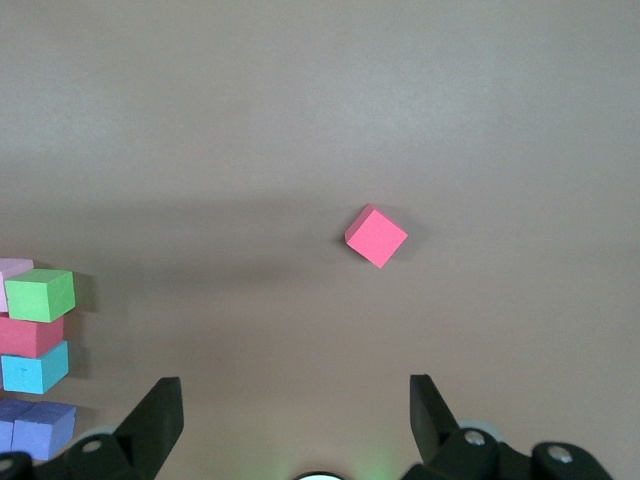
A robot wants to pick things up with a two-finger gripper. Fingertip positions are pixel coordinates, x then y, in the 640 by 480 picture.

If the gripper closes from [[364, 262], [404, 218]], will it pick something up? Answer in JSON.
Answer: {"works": true}

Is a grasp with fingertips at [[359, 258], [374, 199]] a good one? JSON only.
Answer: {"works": true}

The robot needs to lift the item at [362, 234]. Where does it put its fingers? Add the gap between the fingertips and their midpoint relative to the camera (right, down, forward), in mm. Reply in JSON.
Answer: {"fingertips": [[352, 213], [394, 257]], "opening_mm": 90, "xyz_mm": [73, -8, 556]}

